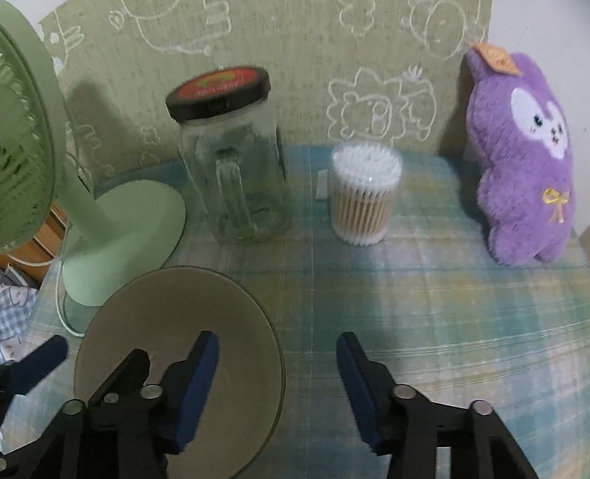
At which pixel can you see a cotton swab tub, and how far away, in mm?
(364,194), 194 mm

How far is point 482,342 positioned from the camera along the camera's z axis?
17.2 cm

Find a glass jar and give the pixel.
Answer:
(234,171)

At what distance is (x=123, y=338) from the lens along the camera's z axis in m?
0.140

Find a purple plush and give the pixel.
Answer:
(522, 158)

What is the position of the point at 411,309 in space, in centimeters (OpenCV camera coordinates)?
(9.1, 5.2, 19.7)

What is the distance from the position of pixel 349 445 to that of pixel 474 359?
11.3 centimetres

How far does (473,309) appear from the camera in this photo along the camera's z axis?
0.190 metres

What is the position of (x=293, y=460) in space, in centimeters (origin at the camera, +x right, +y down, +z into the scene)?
(0.2, 14.0, 13.6)

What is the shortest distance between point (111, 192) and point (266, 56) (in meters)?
0.245

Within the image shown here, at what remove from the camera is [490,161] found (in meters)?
0.204

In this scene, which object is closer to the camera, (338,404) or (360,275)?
(338,404)

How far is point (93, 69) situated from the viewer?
0.703 feet

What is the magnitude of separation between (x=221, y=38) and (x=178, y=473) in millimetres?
336

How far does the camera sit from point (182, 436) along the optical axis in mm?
59

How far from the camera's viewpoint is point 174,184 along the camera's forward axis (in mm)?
310

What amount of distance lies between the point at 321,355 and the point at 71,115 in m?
0.412

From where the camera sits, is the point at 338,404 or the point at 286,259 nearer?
the point at 338,404

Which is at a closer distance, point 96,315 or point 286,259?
point 96,315

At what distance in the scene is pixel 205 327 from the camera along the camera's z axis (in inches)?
5.93
